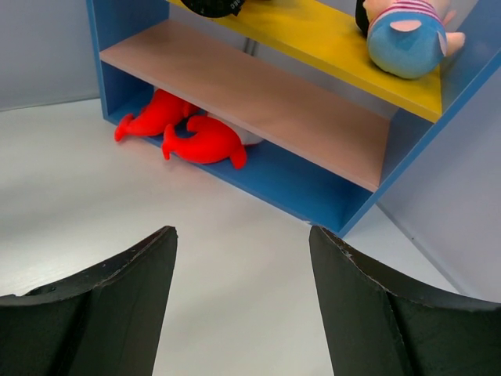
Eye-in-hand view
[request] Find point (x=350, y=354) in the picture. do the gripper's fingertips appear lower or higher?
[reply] higher
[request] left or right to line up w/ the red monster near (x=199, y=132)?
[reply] left
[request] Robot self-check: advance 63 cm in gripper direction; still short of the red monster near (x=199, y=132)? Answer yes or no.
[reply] no
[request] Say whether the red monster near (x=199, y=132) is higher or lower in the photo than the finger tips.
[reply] higher
